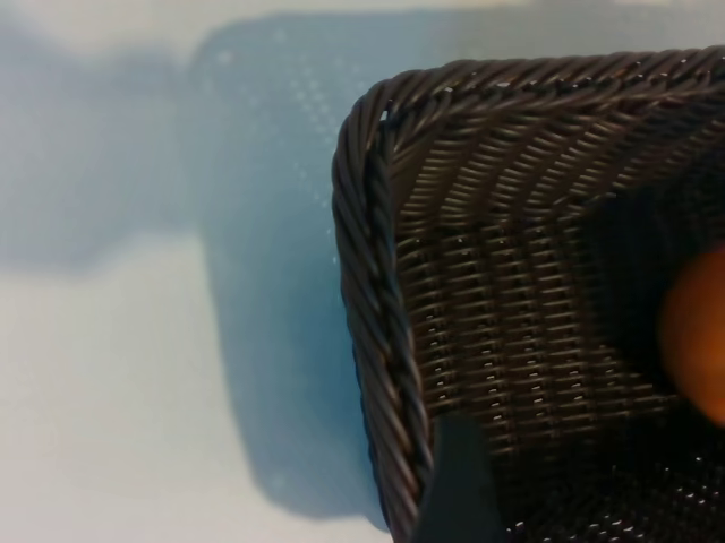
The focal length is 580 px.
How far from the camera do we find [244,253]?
4.97 inches

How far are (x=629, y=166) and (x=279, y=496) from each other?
0.103 m

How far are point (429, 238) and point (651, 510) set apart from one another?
80 millimetres

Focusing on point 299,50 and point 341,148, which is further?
point 299,50

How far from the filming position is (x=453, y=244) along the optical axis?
13.1 centimetres

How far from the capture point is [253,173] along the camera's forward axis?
12.8 cm

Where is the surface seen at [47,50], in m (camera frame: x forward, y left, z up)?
(0.115, 0.063, 0.040)

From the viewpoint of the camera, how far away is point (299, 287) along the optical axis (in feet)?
0.426

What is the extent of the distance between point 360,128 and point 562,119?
39 millimetres

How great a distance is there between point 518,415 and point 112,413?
0.282ft

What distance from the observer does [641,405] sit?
0.459 feet

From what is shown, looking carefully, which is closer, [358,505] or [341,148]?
[341,148]

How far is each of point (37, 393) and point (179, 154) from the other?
53 mm

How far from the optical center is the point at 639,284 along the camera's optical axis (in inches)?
5.57

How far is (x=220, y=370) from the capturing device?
0.401 ft

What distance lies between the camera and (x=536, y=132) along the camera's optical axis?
11.0 cm

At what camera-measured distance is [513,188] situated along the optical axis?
125 millimetres

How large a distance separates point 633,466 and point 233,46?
132 millimetres

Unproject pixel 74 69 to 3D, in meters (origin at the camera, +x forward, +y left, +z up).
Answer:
(0.117, 0.059, 0.037)

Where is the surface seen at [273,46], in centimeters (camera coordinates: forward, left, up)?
(13.2, 2.2, 4.7)

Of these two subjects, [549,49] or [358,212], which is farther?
[549,49]
